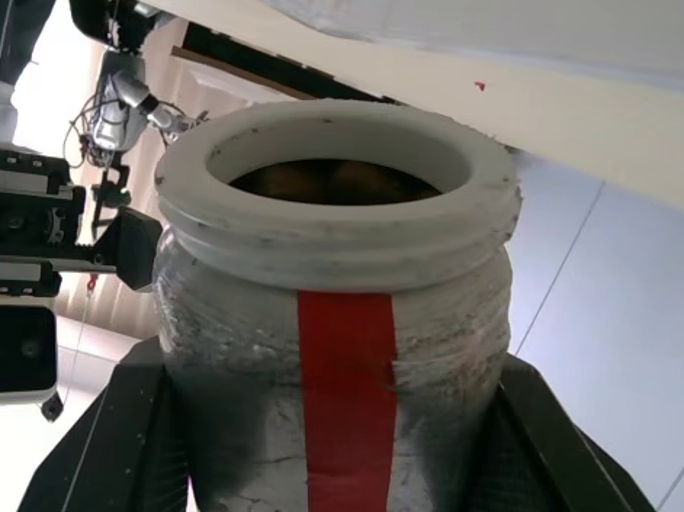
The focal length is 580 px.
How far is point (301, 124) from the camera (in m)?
0.074
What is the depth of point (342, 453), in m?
0.065
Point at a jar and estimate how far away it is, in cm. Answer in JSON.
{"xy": [336, 335], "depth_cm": 5.9}
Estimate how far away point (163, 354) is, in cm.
7.6
